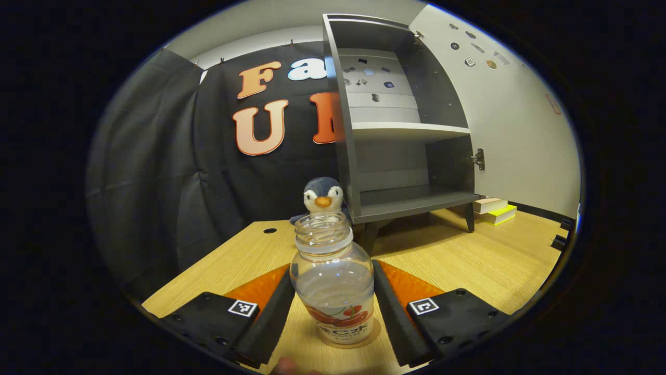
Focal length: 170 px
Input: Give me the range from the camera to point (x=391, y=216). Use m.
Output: The camera is 0.337 m from point (x=391, y=216).
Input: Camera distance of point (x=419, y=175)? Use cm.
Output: Maybe 59.8 cm.
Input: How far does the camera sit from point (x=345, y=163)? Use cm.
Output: I'd say 36.8 cm.
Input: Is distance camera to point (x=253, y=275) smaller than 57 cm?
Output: Yes
